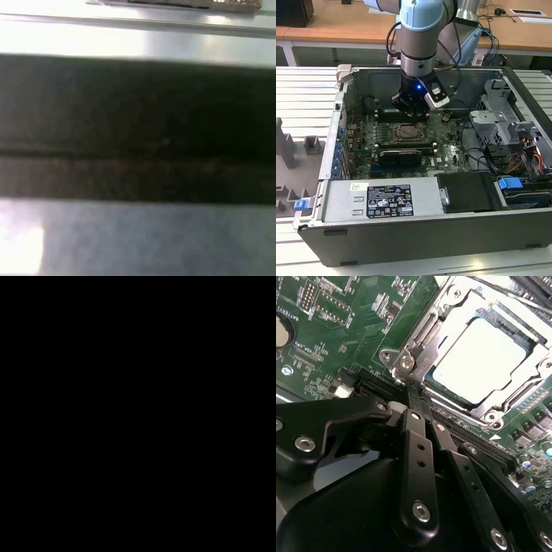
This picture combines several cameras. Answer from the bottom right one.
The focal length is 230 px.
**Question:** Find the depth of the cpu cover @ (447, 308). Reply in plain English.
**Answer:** The estimated depth of the cpu cover @ (447, 308) from the camera is 122 millimetres.

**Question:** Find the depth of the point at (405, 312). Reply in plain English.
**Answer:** The estimated depth of the point at (405, 312) from the camera is 128 millimetres.

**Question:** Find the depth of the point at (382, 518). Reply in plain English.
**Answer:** The estimated depth of the point at (382, 518) from the camera is 63 millimetres.

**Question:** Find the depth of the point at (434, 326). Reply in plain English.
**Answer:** The estimated depth of the point at (434, 326) from the camera is 127 millimetres.

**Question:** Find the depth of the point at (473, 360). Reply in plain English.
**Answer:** The estimated depth of the point at (473, 360) from the camera is 135 millimetres.

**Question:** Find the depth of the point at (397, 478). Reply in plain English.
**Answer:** The estimated depth of the point at (397, 478) from the camera is 75 millimetres.

